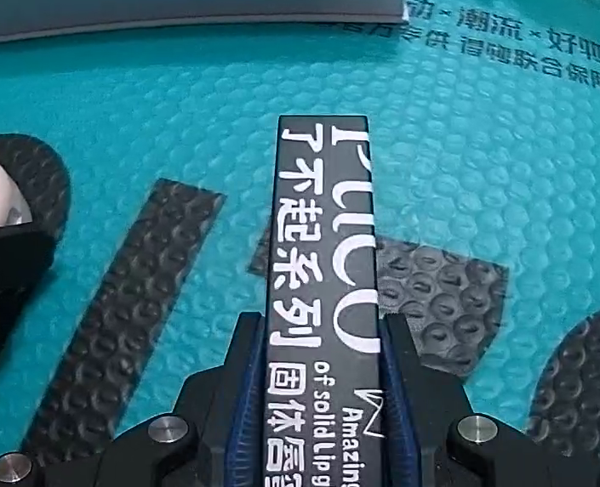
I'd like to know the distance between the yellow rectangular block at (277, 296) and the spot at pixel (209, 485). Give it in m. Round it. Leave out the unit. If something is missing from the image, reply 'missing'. missing
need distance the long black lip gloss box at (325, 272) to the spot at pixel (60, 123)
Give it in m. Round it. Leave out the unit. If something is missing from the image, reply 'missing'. 0.12
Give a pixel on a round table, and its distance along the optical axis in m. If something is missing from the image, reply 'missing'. missing
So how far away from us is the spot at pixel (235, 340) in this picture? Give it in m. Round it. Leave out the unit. 0.11
